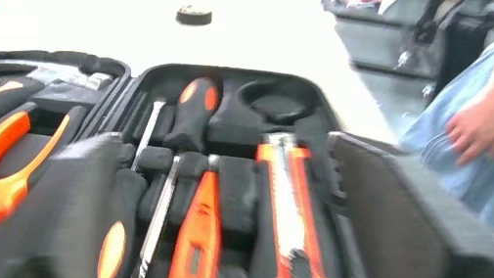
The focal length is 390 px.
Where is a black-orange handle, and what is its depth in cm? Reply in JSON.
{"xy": [198, 103], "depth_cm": 26.7}
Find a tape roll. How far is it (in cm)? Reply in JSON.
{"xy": [191, 15], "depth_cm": 46.4}
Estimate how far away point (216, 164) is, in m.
0.22
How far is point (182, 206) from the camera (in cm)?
19.3
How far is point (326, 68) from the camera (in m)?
0.38
